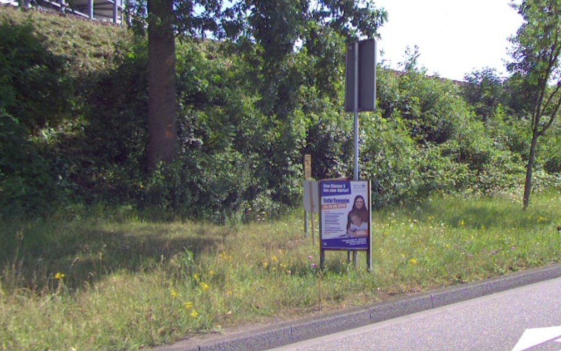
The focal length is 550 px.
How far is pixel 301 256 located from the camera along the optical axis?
782cm

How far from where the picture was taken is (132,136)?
1337 cm

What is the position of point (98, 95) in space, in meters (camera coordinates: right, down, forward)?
(-5.29, -2.24, 16.40)

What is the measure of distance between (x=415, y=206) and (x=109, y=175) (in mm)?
7517

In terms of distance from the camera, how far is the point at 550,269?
302 inches

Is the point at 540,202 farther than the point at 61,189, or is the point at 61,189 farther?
the point at 540,202

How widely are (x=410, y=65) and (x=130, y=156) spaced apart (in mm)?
13883

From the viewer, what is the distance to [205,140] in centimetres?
1458

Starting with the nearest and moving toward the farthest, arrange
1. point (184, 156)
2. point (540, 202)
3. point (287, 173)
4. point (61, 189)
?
point (61, 189) → point (184, 156) → point (287, 173) → point (540, 202)

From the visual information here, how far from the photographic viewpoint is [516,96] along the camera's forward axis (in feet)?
92.8

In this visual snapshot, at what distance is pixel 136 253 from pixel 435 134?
1497 centimetres

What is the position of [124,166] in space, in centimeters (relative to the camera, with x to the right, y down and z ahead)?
(-370, -20, 1338)

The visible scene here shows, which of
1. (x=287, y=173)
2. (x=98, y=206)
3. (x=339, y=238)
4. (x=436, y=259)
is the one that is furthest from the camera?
(x=287, y=173)

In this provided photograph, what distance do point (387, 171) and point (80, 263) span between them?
32.4ft

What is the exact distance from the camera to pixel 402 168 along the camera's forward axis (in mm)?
15891

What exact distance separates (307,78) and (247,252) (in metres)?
2.85

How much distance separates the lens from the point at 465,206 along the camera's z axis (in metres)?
15.1

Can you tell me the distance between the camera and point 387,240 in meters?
8.47

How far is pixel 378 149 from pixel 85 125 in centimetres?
844

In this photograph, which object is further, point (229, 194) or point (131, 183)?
point (229, 194)

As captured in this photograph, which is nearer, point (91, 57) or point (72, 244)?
point (72, 244)

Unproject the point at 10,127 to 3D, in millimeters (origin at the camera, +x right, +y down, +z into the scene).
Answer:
(-5448, -928, 11513)

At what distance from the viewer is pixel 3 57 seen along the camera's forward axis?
45.3 feet
